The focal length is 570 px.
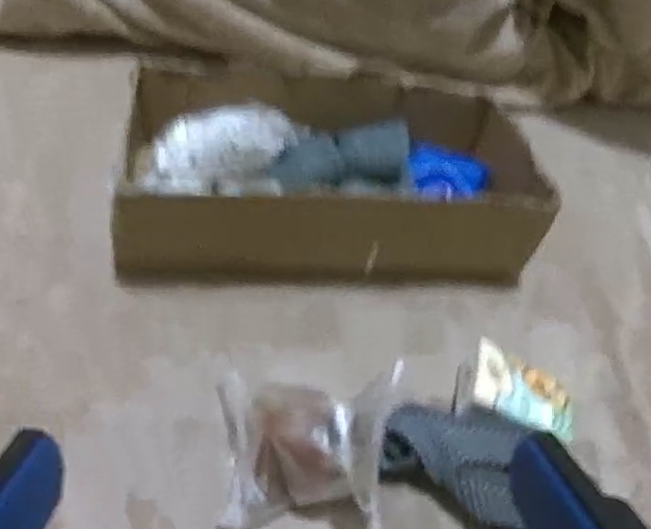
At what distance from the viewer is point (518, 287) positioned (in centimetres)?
36.3

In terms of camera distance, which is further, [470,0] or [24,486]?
[470,0]

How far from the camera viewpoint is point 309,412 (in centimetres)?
23.1

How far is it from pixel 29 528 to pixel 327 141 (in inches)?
11.69

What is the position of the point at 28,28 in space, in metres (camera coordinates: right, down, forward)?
(-0.264, -0.217, 0.430)

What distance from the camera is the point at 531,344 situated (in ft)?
1.094

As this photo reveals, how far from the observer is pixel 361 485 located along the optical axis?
22.2cm

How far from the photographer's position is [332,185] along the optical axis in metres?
0.344

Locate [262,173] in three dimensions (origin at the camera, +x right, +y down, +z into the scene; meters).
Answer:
(-0.033, -0.049, 0.300)

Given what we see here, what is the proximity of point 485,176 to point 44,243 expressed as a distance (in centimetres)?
29.4

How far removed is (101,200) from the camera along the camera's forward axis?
0.335 m

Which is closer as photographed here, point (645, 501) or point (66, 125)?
point (645, 501)

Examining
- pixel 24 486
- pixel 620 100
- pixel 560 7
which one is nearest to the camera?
pixel 24 486

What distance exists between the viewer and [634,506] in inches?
11.00

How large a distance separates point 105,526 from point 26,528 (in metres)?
0.146

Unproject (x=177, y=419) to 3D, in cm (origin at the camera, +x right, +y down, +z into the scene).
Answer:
(-6.9, 7.3, 25.4)

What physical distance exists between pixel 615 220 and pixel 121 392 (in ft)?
1.364

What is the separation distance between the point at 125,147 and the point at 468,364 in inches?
8.35

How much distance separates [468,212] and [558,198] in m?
0.064

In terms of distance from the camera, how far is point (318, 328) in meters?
0.304

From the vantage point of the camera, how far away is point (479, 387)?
26.7 centimetres

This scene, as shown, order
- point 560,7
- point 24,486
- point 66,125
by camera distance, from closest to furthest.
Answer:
point 24,486, point 66,125, point 560,7

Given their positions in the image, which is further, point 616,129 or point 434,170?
point 616,129
